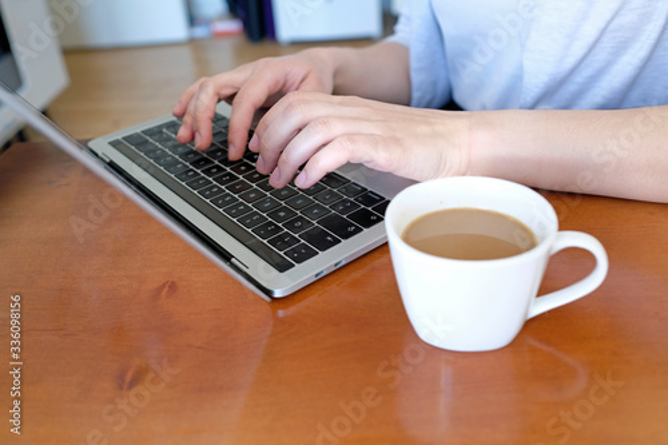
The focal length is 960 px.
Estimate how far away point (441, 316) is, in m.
0.503
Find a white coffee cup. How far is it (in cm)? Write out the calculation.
Location: (481, 283)
Edge pixels: (393, 265), (607, 267)
Apparent span = √((607 − 393)² + (267 − 265)²) = 214 px
True span ≈ 11.2 cm
Distance from the camera = focal length × true span ÷ apparent span = 960 × 11.2 ÷ 214 = 50.2 cm
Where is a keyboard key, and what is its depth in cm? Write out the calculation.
Location: (340, 226)
Edge pixels: (321, 219), (358, 233)
Apparent span = √((358 − 321)² + (233 − 219)²) = 40 px
True span ≈ 2.5 cm
Distance from the camera = focal length × true span ÷ apparent span = 960 × 2.5 ÷ 40 = 60.0 cm
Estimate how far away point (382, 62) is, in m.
0.883
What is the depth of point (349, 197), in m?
0.635
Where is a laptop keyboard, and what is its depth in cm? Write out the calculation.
Location: (254, 195)
Edge pixels: (110, 142), (358, 233)
Apparent span = √((358 − 110)² + (233 − 142)²) = 264 px
True span ≈ 17.6 cm
Distance from the camera = focal length × true span ÷ apparent span = 960 × 17.6 ÷ 264 = 64.0 cm
